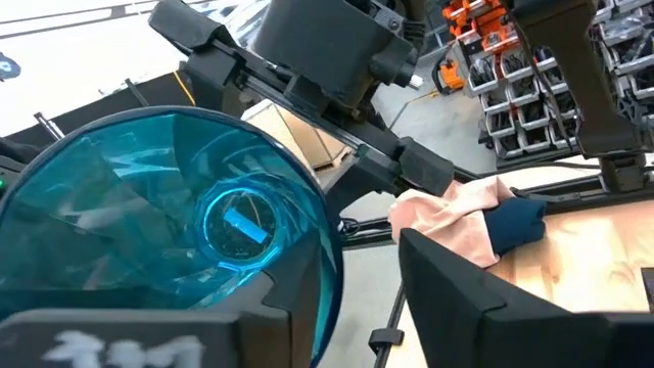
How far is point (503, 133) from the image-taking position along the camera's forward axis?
7.072ft

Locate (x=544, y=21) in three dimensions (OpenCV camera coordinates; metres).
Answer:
(0.257, -0.196, 0.388)

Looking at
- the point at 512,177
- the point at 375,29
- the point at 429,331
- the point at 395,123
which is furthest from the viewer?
the point at 395,123

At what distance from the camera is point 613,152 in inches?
20.21

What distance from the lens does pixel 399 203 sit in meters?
0.654

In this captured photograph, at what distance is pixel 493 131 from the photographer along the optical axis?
2199 mm

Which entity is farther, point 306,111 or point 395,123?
point 395,123

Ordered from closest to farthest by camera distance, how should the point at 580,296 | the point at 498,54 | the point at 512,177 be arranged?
the point at 580,296 < the point at 512,177 < the point at 498,54

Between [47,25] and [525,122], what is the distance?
10.726ft

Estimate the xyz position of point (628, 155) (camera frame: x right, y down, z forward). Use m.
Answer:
(0.472, -0.049, 0.512)

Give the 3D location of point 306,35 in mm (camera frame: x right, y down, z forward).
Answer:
(-9, -66, 142)

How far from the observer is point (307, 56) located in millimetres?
146

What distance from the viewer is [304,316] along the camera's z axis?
0.072 meters

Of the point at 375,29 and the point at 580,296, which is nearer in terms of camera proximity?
the point at 375,29

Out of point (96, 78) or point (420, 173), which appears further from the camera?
point (96, 78)

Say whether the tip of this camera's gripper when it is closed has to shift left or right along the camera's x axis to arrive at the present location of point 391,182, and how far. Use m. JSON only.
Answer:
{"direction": "right", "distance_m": 0.025}

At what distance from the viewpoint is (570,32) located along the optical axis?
392 mm

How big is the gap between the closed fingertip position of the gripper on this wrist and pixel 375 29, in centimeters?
8.7

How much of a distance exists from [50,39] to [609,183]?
130.18 inches

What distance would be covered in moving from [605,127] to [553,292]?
0.257 metres

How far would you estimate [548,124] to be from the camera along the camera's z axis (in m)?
1.974

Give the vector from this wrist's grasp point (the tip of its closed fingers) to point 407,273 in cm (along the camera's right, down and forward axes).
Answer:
(1.3, 0.7, -1.3)

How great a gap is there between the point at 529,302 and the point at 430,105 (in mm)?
4837

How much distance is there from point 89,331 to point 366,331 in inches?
24.20

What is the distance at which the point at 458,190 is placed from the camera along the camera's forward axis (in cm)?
60.4

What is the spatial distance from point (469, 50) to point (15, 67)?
10.010ft

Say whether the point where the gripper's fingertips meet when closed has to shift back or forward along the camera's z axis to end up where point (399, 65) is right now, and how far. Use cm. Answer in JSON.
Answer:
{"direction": "forward", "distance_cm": 3.3}
